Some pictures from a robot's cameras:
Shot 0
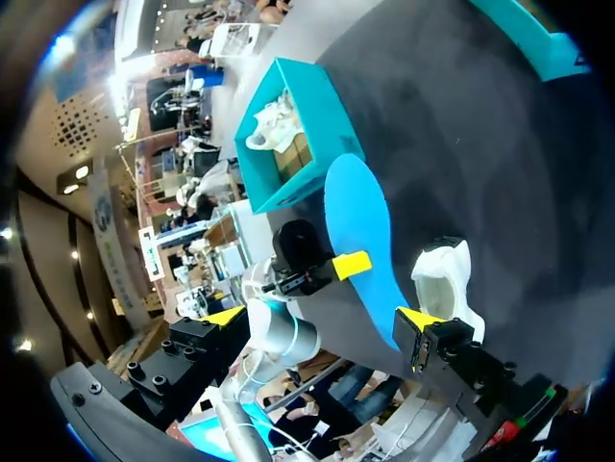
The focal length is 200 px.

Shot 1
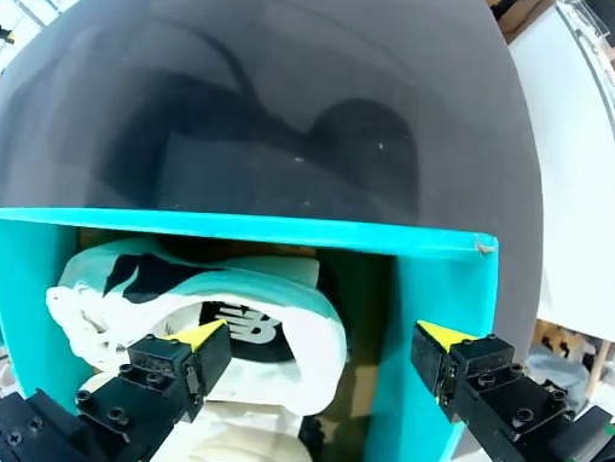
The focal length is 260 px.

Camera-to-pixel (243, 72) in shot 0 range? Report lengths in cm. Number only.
228.8
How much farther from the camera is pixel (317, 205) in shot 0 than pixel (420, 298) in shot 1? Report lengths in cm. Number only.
42.7
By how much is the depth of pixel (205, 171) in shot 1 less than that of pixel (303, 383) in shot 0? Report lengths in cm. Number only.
145.0
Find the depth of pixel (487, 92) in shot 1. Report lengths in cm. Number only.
23.9
